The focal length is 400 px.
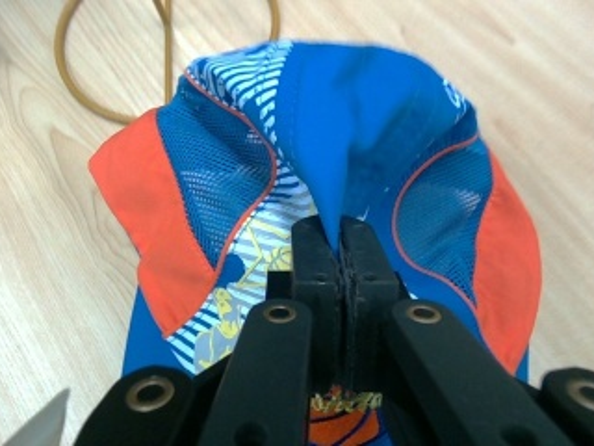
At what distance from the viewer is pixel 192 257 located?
14.4cm

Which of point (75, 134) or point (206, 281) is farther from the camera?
point (75, 134)

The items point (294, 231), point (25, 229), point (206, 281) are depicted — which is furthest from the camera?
point (25, 229)

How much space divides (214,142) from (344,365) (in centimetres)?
10.1

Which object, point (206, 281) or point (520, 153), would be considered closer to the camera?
point (206, 281)

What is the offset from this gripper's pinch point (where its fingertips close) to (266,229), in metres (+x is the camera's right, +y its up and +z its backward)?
(-0.018, 0.006, -0.024)

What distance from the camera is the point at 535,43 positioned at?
0.886ft

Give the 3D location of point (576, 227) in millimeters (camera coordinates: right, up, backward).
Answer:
(159, -3, -229)

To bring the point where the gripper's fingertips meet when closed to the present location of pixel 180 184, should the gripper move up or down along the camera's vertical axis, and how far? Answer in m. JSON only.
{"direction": "up", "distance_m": 0.023}

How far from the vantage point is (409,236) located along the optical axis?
5.86 inches

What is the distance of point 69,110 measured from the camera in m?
0.265

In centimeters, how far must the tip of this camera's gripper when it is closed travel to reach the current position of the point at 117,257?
16.4

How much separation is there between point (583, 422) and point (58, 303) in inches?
9.65

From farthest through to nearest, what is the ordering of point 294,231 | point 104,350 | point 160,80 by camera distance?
point 160,80 > point 104,350 > point 294,231

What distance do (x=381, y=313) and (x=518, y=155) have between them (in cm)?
21.0

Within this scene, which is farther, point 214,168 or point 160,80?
point 160,80

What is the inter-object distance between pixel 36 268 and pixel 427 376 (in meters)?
0.245

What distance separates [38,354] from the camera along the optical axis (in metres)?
0.217

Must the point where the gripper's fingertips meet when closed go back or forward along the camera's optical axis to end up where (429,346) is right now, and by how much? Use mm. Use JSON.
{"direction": "back", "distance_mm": 50}

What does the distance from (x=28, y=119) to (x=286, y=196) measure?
0.734ft

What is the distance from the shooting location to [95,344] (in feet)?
0.713

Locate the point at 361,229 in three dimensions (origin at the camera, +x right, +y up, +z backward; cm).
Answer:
(1.7, -0.2, -10.5)

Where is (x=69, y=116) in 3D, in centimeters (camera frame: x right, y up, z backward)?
(-15.0, 7.1, -26.3)

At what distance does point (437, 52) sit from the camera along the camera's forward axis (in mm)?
270

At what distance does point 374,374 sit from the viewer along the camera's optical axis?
8.3cm

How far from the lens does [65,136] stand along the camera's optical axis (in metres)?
0.259

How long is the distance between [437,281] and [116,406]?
11.6cm
